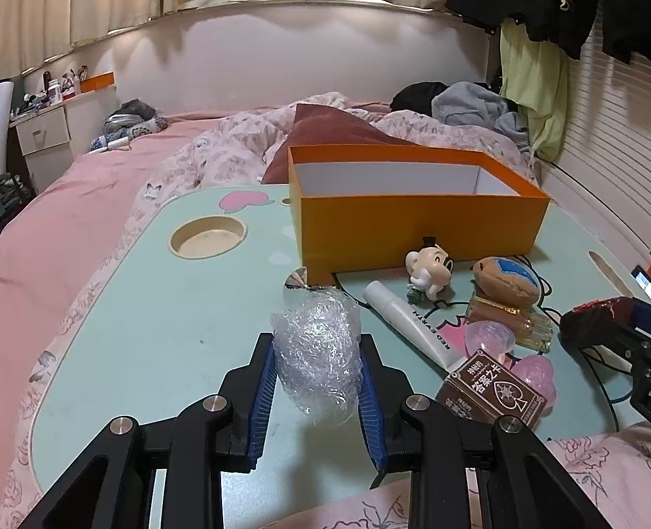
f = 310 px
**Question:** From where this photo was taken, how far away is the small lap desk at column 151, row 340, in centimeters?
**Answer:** From the lens, the small lap desk at column 151, row 340 is about 18.5 cm away.

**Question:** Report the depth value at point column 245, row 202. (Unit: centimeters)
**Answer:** Point column 245, row 202 appears at a camera distance of 34.7 cm.

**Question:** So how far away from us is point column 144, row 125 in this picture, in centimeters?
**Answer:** The depth of point column 144, row 125 is 115.4 cm.

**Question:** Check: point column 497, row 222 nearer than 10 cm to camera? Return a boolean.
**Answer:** false

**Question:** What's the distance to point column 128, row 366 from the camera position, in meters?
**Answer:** The distance from the camera to point column 128, row 366 is 0.166 m.

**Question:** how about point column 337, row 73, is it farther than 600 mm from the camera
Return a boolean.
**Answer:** true

